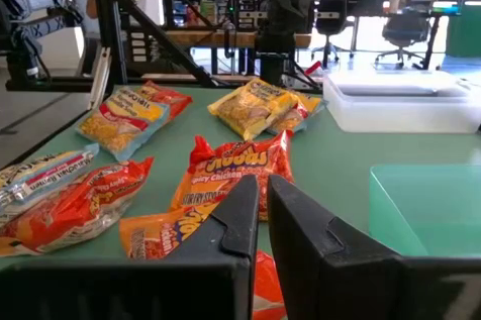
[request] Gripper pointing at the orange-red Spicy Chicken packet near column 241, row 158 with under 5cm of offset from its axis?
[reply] no
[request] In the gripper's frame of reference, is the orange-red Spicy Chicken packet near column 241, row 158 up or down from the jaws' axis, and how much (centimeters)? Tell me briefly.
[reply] Shift 9.5cm down.
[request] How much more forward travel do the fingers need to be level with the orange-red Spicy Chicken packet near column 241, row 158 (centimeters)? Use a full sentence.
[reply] The remaining forward travel before the fingers are even with the orange-red Spicy Chicken packet near column 241, row 158 is 24.1cm.
